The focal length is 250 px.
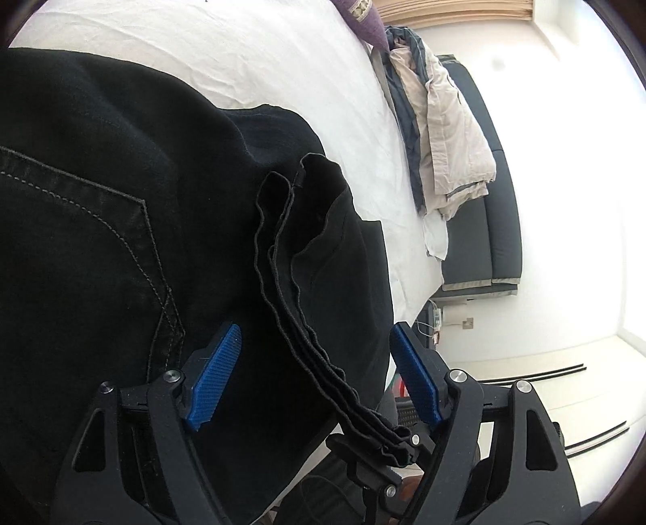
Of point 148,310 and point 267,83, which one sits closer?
point 148,310

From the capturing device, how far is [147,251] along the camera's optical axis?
0.368ft

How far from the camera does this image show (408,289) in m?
0.734

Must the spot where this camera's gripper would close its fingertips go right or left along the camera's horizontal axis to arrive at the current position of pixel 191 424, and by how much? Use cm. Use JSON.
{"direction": "left", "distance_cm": 3.7}

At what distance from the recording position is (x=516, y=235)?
1378 mm

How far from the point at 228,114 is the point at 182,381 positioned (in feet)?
0.592

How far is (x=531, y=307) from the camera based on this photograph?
1.330 metres

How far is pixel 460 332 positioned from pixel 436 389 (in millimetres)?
1918

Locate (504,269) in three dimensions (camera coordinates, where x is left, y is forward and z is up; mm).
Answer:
(-1323, 1413, -51)

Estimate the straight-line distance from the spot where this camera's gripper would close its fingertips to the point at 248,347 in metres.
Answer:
0.070

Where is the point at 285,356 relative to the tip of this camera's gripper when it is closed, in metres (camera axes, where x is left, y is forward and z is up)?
(0.026, 0.068, -0.043)

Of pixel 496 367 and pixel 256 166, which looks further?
pixel 496 367

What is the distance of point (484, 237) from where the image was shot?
4.850ft

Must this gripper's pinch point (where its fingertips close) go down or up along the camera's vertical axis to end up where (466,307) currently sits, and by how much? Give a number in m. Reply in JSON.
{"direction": "down", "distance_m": 0.290}

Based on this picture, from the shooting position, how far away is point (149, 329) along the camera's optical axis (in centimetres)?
11.1

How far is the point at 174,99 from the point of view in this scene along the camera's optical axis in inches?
4.42

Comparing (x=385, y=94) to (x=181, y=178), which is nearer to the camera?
(x=181, y=178)

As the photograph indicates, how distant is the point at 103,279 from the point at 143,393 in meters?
0.060

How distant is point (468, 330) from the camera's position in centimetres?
157.5

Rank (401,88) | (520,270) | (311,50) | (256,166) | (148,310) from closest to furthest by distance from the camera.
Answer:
1. (148,310)
2. (256,166)
3. (311,50)
4. (401,88)
5. (520,270)

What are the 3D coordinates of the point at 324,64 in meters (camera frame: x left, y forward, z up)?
(-0.013, 0.333, 0.341)

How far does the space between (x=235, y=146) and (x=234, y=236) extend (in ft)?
0.203

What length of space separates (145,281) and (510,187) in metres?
2.068

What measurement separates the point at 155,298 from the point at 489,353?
6.718 ft

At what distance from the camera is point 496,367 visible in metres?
1.424

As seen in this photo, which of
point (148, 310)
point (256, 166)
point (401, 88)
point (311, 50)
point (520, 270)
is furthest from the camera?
point (520, 270)

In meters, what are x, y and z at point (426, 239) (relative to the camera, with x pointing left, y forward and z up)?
(-0.546, 1.169, 0.117)
